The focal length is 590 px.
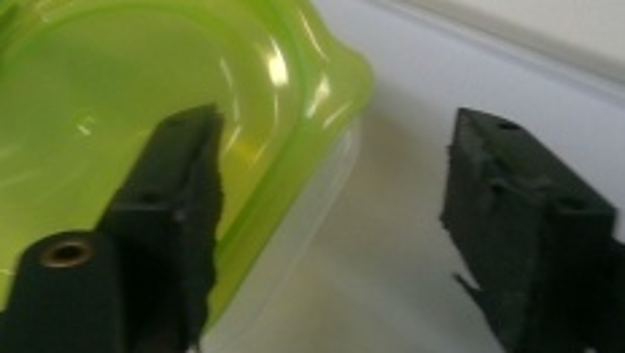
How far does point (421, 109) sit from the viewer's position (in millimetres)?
178

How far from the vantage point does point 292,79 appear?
9.7cm

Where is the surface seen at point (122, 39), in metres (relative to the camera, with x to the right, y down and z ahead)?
(-0.041, -0.030, 0.122)

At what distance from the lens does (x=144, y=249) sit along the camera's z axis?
2.78 inches

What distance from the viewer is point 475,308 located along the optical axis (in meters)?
0.147

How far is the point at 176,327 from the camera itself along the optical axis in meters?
0.074

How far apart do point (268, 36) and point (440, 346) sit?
0.281 feet

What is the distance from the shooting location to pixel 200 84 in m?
0.110

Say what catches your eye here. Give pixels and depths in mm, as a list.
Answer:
- lid (82, 117): 115 mm

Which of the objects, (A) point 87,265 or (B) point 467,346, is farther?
(B) point 467,346

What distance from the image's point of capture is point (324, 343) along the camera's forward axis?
0.490 ft

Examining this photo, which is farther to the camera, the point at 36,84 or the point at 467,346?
the point at 467,346

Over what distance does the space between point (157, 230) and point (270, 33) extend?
4.8 cm

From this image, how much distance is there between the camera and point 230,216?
0.301 feet

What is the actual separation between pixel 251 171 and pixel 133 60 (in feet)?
0.145

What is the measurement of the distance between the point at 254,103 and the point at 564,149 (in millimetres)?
101

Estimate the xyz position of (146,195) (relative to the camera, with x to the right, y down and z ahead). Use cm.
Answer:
(-2.1, 0.2, 7.2)

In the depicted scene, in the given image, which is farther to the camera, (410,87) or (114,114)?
(410,87)
